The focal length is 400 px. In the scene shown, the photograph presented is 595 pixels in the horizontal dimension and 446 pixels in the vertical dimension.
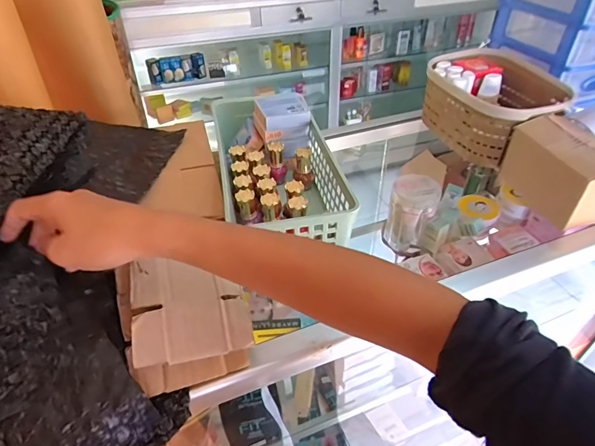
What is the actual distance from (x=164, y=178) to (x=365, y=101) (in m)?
1.75

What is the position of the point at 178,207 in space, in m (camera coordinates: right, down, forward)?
(-0.129, -0.017, 0.436)

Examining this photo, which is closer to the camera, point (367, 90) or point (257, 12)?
point (257, 12)

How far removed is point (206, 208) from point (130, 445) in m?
0.23

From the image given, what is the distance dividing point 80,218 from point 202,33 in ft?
5.42

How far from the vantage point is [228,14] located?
1.65 meters

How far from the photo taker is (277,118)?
54.5 centimetres

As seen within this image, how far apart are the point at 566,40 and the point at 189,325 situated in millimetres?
666

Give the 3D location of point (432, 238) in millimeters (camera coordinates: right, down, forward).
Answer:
(249, 29, 735)

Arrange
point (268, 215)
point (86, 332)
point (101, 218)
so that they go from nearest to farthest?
point (101, 218) → point (86, 332) → point (268, 215)

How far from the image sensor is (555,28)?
2.133 feet

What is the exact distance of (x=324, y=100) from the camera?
203.2 centimetres

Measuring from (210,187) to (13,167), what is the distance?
0.593ft

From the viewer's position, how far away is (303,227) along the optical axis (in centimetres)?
41.5

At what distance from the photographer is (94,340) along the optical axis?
323 mm

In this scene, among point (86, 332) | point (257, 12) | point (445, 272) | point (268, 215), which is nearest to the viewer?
point (86, 332)

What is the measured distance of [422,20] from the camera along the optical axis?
1.98 meters

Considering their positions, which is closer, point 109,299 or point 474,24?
point 109,299

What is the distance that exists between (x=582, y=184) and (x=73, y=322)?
0.55m

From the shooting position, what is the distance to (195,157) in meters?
0.49

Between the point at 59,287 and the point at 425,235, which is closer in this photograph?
the point at 59,287

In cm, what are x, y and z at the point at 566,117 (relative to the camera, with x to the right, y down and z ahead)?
(36.9, -14.5, 54.5)

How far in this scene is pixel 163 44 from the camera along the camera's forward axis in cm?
171.6
